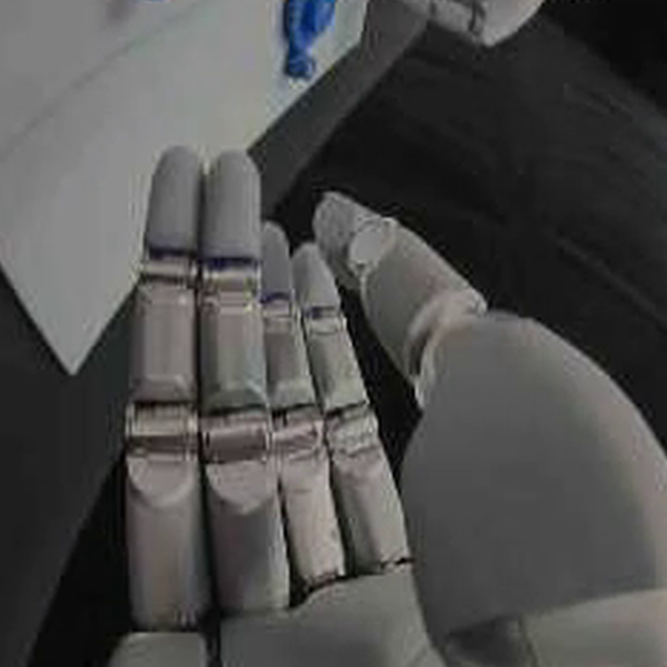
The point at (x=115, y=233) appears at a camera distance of 0.179 metres.
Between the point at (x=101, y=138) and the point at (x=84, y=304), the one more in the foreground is the point at (x=101, y=138).
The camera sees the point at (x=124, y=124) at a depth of 0.154 metres.
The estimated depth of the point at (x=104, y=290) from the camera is 0.186 metres.
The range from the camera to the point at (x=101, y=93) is 0.133 metres.
